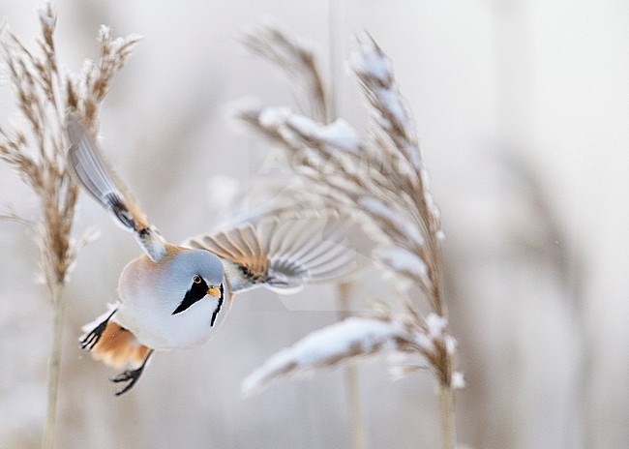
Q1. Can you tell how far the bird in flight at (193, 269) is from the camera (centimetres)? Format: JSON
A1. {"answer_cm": 35.7}

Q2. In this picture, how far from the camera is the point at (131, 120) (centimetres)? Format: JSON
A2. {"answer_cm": 37.7}

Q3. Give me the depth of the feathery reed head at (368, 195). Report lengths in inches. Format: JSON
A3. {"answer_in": 15.0}

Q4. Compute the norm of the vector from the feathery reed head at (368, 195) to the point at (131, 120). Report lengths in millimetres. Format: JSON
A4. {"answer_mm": 97}

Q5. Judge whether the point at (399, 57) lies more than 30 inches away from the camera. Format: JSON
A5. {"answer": false}

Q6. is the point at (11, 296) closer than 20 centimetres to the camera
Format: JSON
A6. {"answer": false}

